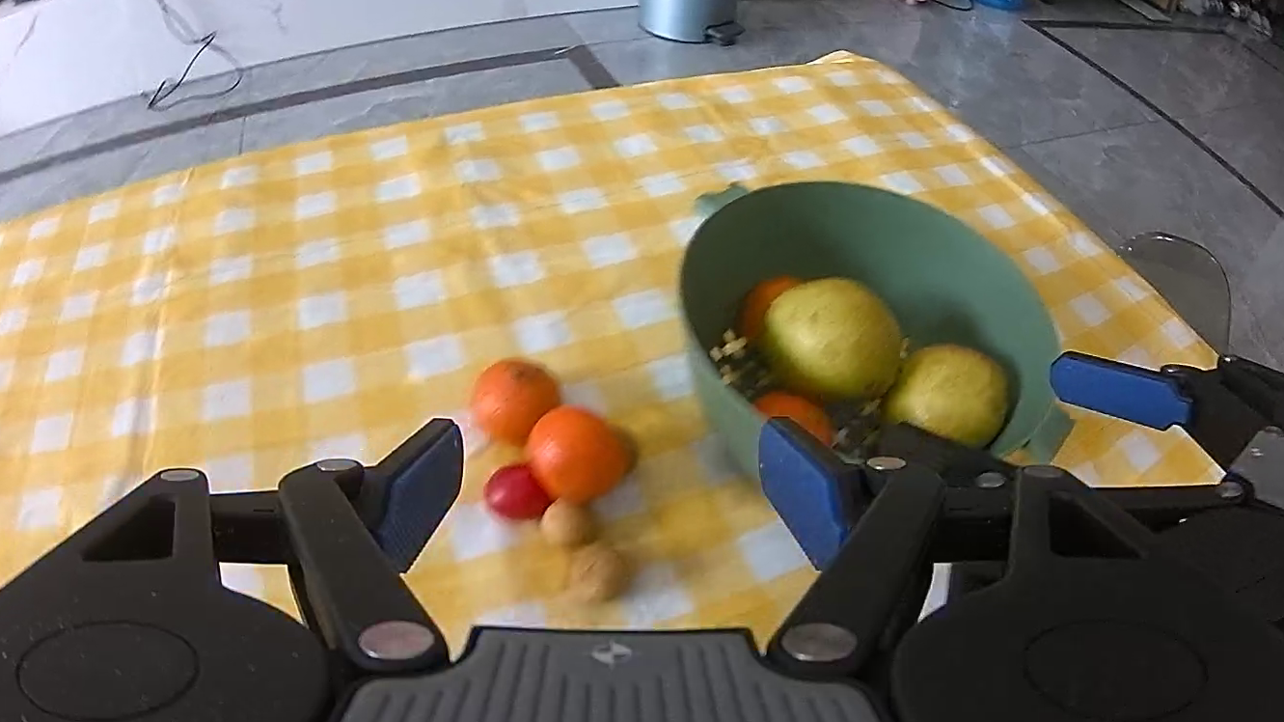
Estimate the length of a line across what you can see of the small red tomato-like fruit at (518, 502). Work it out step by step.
Real size ≈ 2.7 cm
Opposite edges: (496, 472), (532, 520)
Size in the image = √((532 - 496)² + (520 - 472)²) = 60 px
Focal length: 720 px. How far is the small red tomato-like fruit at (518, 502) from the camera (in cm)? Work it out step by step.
Distance = focal length × real size / size in the image = 720 × 2.7 / 60 = 32.4 cm
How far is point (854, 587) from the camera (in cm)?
6.9
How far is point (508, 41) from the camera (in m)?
1.673
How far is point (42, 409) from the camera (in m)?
0.339
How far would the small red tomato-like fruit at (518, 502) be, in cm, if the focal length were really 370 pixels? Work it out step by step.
Distance = focal length × real size / size in the image = 370 × 2.7 / 60 = 16.7 cm
